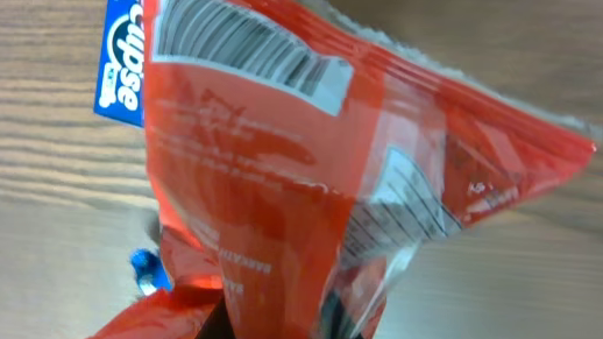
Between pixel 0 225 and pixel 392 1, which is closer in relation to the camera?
pixel 392 1

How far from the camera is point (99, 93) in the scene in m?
0.20

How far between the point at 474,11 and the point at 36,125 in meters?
0.26

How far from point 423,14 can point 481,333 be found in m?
0.20

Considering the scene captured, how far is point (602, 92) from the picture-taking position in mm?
200

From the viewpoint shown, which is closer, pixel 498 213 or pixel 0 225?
pixel 498 213

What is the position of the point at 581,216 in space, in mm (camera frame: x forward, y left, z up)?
(219, -155, -26)

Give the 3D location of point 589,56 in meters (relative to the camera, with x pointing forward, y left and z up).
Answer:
(0.195, -0.143, 0.056)

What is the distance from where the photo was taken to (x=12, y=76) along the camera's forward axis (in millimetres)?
215

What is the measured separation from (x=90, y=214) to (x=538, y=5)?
282 millimetres

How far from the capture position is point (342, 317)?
0.232 ft

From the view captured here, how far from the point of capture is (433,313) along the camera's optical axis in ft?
0.80

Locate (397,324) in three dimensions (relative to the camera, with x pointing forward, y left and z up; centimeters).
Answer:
(24.7, -6.1, -9.9)

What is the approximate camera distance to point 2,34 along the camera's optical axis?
8.21 inches

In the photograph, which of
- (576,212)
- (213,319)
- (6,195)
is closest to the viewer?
(213,319)

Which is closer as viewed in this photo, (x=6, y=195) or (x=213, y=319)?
(x=213, y=319)

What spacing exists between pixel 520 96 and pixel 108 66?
21.6cm

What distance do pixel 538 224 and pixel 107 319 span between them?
285mm

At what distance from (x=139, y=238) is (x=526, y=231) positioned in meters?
0.23

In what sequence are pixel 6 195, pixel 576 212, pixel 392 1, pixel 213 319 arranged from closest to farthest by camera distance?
pixel 213 319, pixel 392 1, pixel 576 212, pixel 6 195

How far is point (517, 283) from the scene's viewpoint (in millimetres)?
233

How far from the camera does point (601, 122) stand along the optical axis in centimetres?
20.4

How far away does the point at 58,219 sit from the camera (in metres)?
0.24
